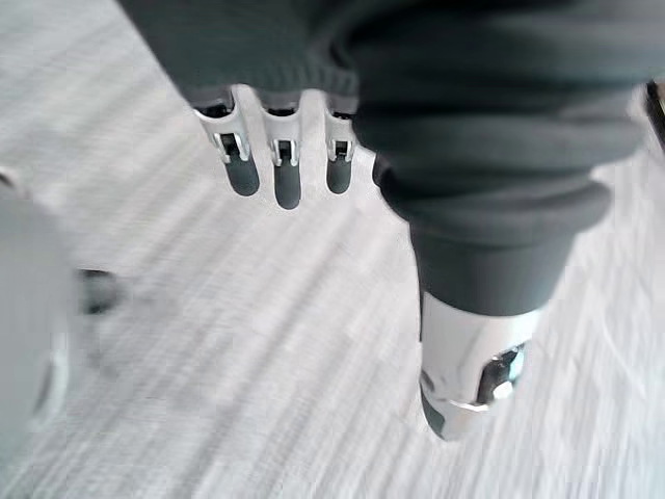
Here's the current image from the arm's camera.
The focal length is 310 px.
**Does the camera see the point at (510, 232) at a greater distance than the point at (550, 375)? True or false?**
False.

**farther from camera: the point at (323, 281) or the point at (234, 362)?**
The point at (323, 281).

**Need the camera-distance difference: the point at (363, 191) minus the point at (82, 237). No need to be exact. Write numbers in words.**
Two hundred eighty-one millimetres.

**the depth at the point at (365, 308)? No need to be exact. Write numbers in words.**
Seven hundred thirty-three millimetres.

